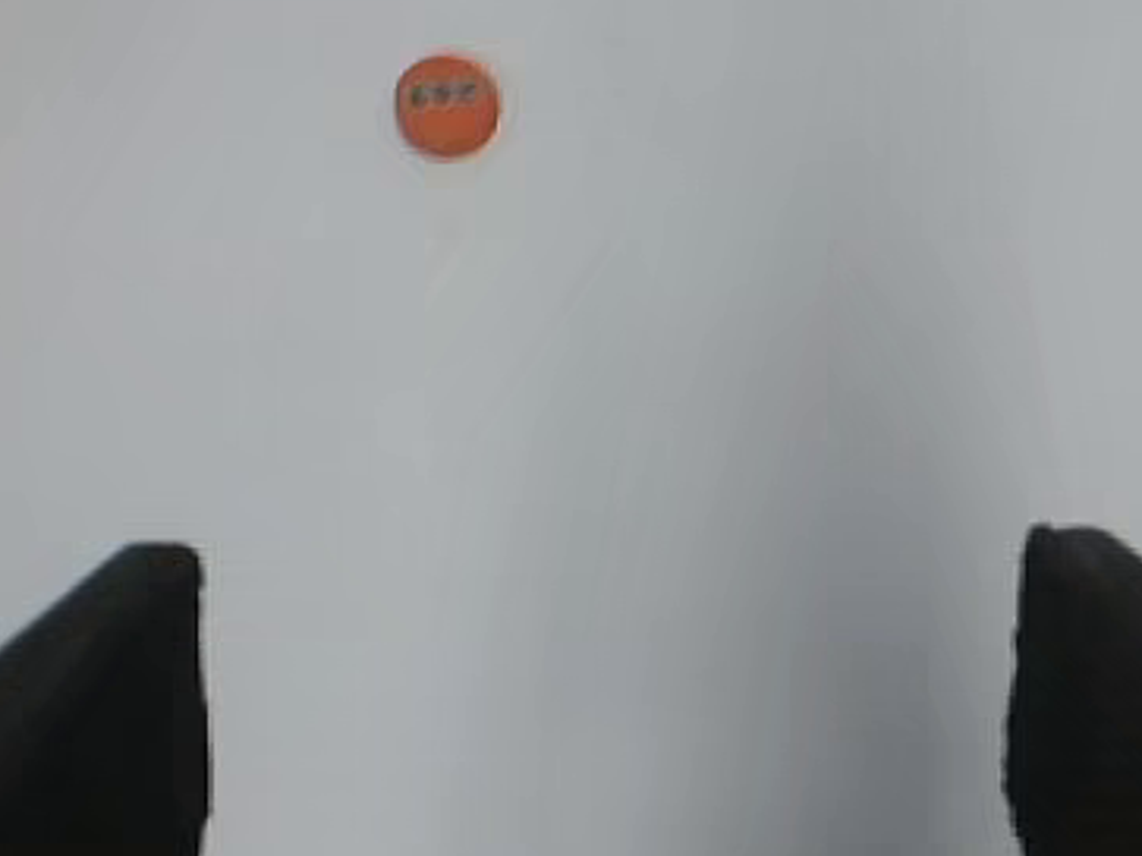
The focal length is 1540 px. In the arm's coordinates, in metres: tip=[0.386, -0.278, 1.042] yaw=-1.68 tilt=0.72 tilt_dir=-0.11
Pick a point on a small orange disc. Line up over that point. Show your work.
Small orange disc: pixel (442, 105)
Going straight down, the gripper lands at: (599, 757)
Offset right in the picture ≈ -0.043 m
Offset up in the picture ≈ 0.182 m
Picture right, in the arm's axes = (cos(yaw), sin(yaw)) = (cos(-1.68), sin(-1.68)) = (-0.109, -0.994)
Picture up, in the arm's axes = (-sin(yaw), cos(yaw)) = (0.994, -0.109)
Move = offset right × picture right + offset up × picture up = -0.043 × (-0.109, -0.994) + 0.182 × (0.994, -0.109) = (0.186, 0.023) m
Target = tip + move = (0.386, -0.278) + (0.186, 0.023) = (0.572, -0.255) m
Distance to move = √(0.186² + 0.023²) = 0.187 m
Lined up before moving (within 0.02 m)? 0.187 ≥ 0.02, so no
